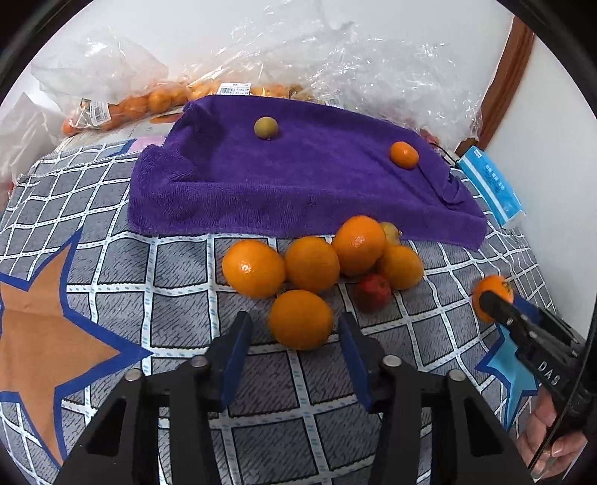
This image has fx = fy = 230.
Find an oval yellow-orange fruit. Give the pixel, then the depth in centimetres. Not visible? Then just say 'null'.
[401, 266], 14cm
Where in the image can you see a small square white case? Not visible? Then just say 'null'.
null
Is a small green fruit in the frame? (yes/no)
yes
